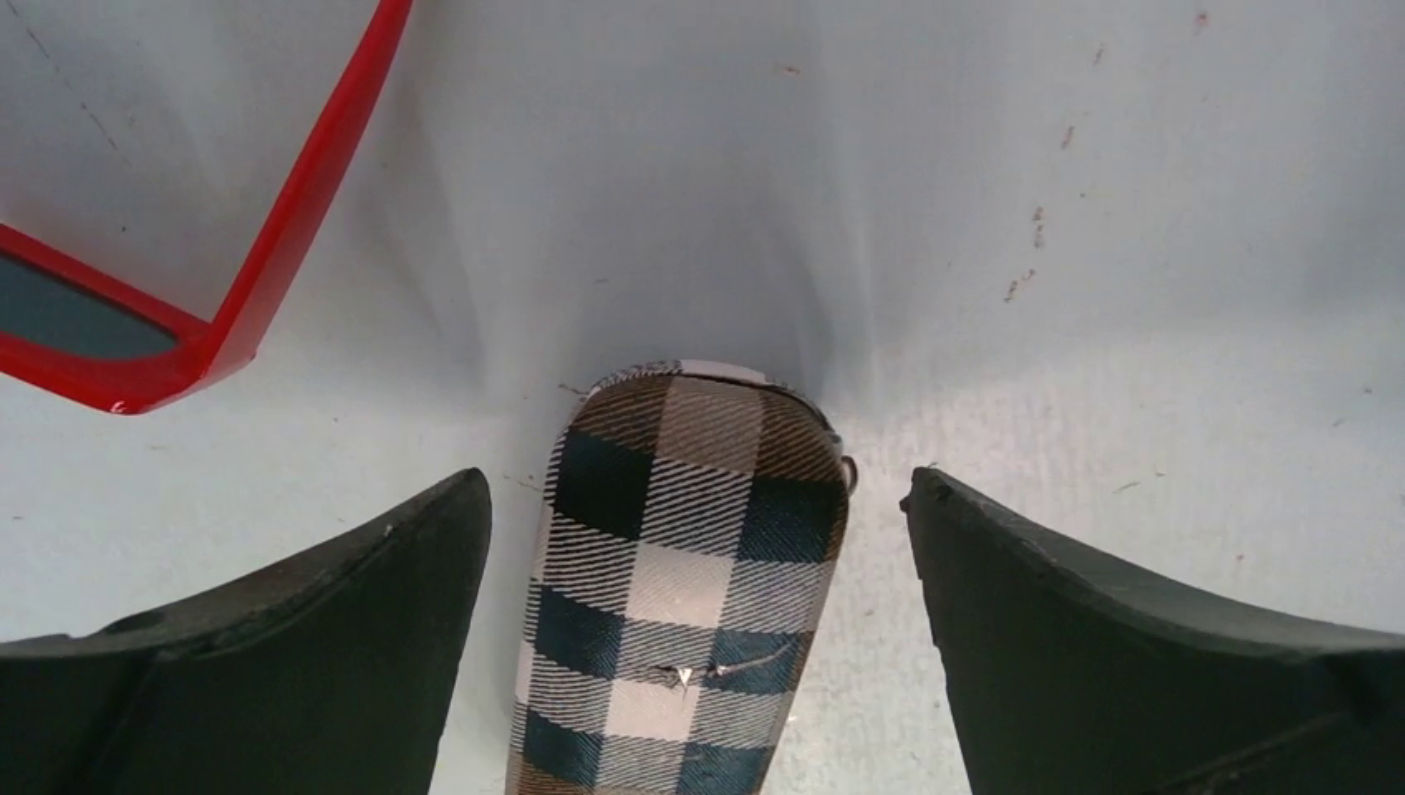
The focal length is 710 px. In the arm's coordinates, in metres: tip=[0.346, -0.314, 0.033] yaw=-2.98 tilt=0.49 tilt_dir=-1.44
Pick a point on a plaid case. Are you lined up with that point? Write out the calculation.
Plaid case: at (700, 476)
Spot straight below the gripper: (698, 484)
Gap right in the picture ≈ 0.000 m
Gap up in the picture ≈ 0.012 m
Picture right, in the arm's axes = (cos(yaw), sin(yaw)) = (cos(-2.98), sin(-2.98)) = (-0.987, -0.161)
Picture up, in the arm's axes = (-sin(yaw), cos(yaw)) = (0.161, -0.987)
Move = gap right * picture right + gap up * picture up = 0.000 * (-0.987, -0.161) + 0.012 * (0.161, -0.987) = (0.002, -0.012) m
New position = tip + move = (0.346, -0.314) + (0.002, -0.012) = (0.348, -0.326) m
Length of the move = sqrt(0.002^2 + (-0.012)^2) = 0.012 m
Lined up (within 0.02 m)? 0.012 < 0.02, so yes
